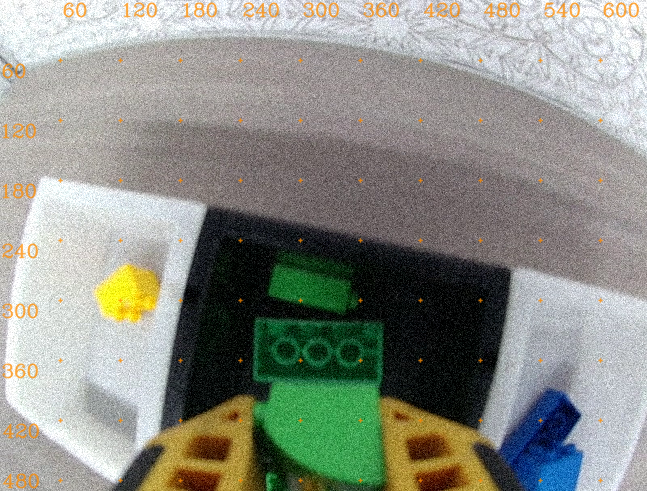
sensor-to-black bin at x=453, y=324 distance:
143 mm
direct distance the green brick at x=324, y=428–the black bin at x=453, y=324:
94 mm
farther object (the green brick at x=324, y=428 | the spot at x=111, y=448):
the spot at x=111, y=448
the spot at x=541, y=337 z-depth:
175 mm
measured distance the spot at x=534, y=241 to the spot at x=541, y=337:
63 mm
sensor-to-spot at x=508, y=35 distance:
190 mm
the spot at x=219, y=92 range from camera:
229 mm
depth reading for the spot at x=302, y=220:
204 mm
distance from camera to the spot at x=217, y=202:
210 mm
